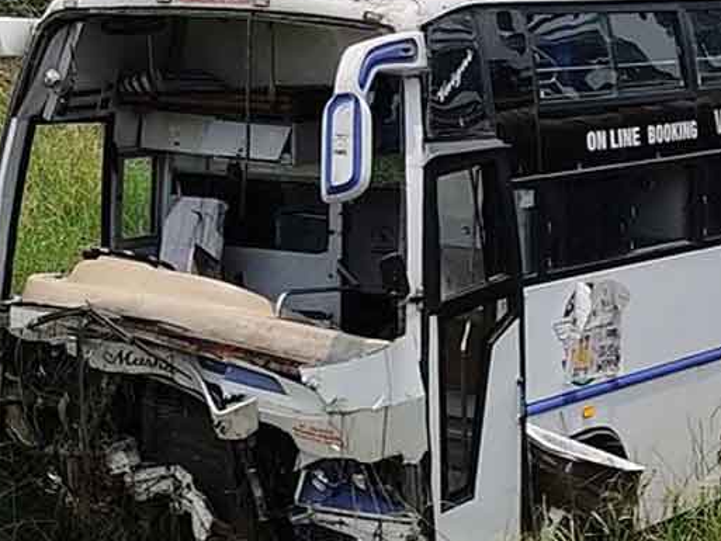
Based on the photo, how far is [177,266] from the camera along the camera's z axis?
281 inches

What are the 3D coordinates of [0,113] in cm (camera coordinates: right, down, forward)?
(-265, -116, 1221)

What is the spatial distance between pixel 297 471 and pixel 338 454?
0.28 m

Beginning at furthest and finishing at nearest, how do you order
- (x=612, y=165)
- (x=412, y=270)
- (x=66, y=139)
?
(x=66, y=139) > (x=612, y=165) > (x=412, y=270)

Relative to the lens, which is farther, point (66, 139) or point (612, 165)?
point (66, 139)

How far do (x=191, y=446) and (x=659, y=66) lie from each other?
2.66 m

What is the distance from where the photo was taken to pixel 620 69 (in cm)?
696

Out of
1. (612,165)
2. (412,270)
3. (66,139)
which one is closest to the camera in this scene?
(412,270)

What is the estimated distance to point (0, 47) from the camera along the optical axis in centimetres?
684

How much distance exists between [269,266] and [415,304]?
5.11 ft

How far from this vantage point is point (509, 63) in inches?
251

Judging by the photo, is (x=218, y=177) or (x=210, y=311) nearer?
(x=210, y=311)

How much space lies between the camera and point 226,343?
5.91m

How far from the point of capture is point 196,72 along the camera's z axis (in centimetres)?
733

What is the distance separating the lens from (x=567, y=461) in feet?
21.3

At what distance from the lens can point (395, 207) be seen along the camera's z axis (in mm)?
6738

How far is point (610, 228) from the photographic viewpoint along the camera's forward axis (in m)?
6.95

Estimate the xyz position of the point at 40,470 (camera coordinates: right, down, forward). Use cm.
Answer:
(-135, 84, 698)

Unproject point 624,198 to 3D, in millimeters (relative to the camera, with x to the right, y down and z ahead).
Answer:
(1120, -304, 7004)

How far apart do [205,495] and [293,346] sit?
77 cm

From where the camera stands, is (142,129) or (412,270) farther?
(142,129)

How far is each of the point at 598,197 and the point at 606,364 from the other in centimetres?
71

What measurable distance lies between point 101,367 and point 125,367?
123mm
